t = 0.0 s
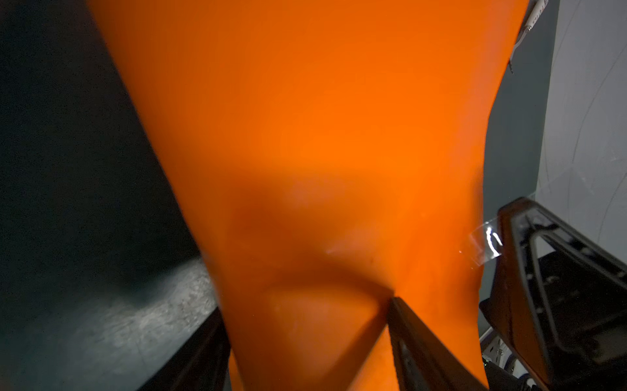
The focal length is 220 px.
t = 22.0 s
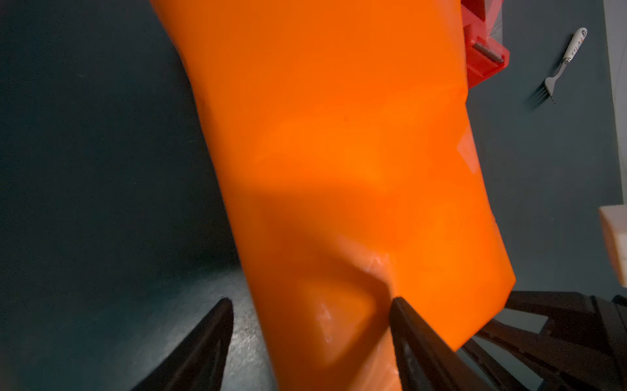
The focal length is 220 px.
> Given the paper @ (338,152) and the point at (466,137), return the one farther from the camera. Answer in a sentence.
Depth comparison of the paper @ (338,152) and the point at (466,137): the farther is the point at (466,137).
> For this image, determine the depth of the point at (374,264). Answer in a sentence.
The distance between the lens and the point at (374,264) is 8.3 centimeters.
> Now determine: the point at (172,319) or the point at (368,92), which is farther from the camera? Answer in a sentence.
Between the point at (172,319) and the point at (368,92), the one lying at greater depth is the point at (172,319).
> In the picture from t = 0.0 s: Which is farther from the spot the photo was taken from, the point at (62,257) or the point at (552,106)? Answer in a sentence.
Of the point at (62,257) and the point at (552,106), the more remote from the camera is the point at (552,106).
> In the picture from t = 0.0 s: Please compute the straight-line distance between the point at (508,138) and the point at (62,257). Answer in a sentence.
The point at (62,257) lies at a distance from the point at (508,138) of about 50.7 centimeters.
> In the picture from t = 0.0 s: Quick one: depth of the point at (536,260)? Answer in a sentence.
The camera sees the point at (536,260) at a depth of 10.5 centimeters.
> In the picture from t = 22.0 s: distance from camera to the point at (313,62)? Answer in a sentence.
The camera sees the point at (313,62) at a depth of 7.5 centimeters.
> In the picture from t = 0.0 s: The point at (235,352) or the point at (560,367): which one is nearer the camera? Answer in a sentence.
Of the point at (560,367) and the point at (235,352), the one nearer the lens is the point at (235,352).
